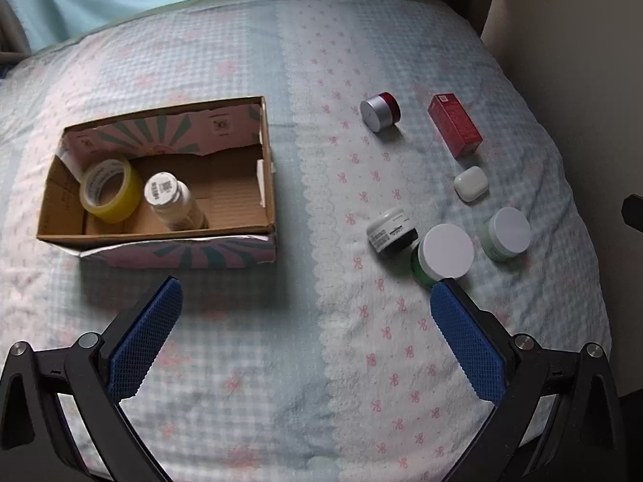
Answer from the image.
At which pixel can you see the red carton, and how far away, in inches? Answer: (455, 125), 15.3 inches
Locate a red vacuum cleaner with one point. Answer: red vacuum cleaner not visible
